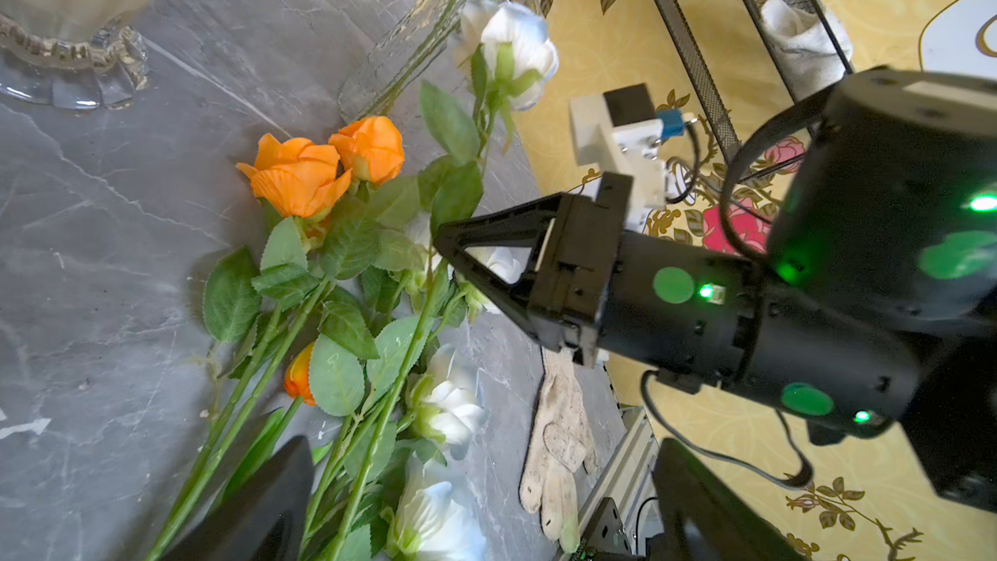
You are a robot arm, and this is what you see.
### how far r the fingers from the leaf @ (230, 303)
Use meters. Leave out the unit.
0.217

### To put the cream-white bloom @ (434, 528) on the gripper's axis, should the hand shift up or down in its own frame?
down

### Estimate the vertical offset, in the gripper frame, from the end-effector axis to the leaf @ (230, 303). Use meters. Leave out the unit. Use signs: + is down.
0.056

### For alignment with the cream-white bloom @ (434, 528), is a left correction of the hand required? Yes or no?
Yes.

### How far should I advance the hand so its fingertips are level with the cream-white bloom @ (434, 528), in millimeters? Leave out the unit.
81

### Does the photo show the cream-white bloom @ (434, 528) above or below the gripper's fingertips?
Below.

